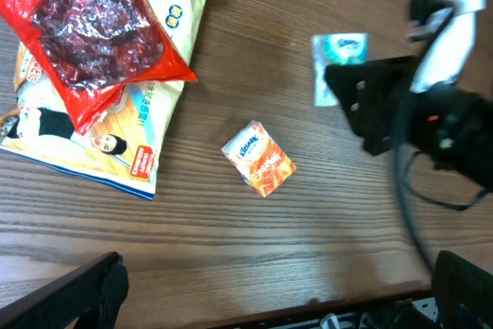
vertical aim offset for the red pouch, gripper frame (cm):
up by 6
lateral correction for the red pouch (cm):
left by 14
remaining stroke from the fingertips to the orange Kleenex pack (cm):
23
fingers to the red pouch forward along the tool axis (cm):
17
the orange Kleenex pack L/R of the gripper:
left
